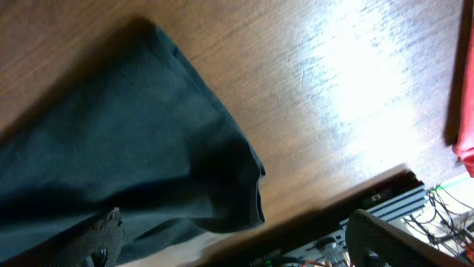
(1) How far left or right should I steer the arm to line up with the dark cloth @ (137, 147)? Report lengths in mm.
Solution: 73 left
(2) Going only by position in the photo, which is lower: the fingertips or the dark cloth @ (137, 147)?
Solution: The fingertips.
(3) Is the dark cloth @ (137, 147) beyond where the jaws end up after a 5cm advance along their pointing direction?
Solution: Yes.
